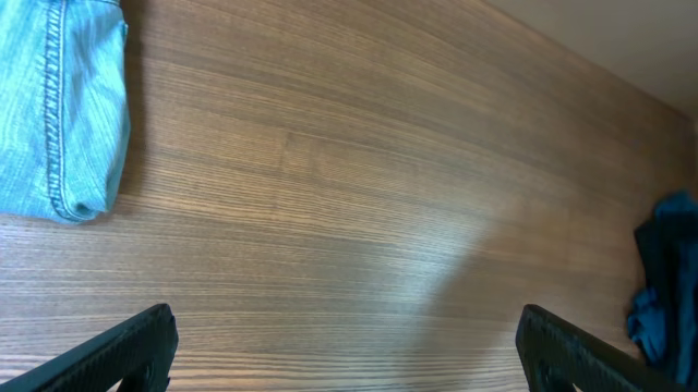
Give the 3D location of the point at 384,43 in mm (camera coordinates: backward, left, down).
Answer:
(-439, -43, -191)

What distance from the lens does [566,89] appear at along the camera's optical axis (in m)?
0.601

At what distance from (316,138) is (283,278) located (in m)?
0.151

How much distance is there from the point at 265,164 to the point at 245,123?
0.045 meters

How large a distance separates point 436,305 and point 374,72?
0.294 meters

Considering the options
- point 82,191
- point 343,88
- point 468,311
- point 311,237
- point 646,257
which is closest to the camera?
point 82,191

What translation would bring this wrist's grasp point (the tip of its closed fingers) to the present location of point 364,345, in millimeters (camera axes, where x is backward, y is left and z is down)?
(-288, -17, 128)

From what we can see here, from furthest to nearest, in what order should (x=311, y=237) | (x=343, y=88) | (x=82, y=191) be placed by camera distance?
1. (x=343, y=88)
2. (x=311, y=237)
3. (x=82, y=191)

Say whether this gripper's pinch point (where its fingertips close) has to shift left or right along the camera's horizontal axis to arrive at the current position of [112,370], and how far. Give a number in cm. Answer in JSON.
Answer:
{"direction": "left", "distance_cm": 4.7}

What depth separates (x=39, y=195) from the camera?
9.32 inches

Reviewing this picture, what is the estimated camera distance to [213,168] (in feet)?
1.096

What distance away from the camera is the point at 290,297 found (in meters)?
0.353

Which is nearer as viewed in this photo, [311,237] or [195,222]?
[195,222]

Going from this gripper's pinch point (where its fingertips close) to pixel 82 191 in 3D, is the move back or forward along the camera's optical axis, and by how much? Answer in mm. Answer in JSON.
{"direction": "forward", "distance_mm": 151}

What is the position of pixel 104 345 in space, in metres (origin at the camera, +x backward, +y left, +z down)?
(-0.069, 0.048, 0.029)

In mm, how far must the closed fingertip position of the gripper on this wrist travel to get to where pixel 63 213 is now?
255

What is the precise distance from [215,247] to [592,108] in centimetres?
67.2

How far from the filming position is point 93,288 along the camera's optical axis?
283mm

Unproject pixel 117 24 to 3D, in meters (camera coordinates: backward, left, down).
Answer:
(-0.282, 0.188, -0.139)

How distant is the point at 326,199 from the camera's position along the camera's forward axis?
0.382 metres

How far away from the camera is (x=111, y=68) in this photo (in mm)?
275

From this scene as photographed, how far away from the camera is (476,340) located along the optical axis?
0.454 m

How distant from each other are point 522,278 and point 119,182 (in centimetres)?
50.6

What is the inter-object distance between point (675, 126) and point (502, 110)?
0.549m

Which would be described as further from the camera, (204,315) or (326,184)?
(326,184)

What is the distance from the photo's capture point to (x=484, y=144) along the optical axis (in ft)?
1.637

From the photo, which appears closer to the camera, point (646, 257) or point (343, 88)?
point (343, 88)
